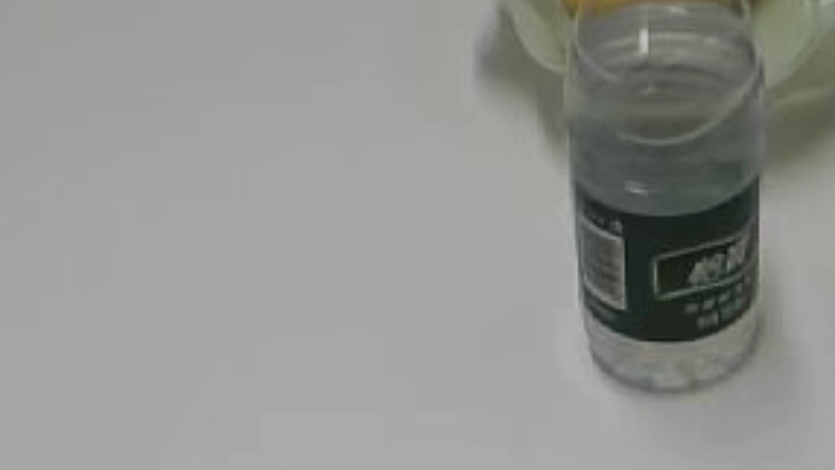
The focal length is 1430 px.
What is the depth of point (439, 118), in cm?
58.5
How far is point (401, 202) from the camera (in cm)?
55.1
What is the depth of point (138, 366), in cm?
50.2
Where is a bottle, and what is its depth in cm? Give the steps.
Location: (664, 103)
Edge pixels: (567, 108), (760, 108)
Span in pixels = 760 − 567 = 193 px
Real span ≈ 5.5 cm
Distance = focal length × real span / span in pixels = 1430 × 5.5 / 193 = 40.8 cm
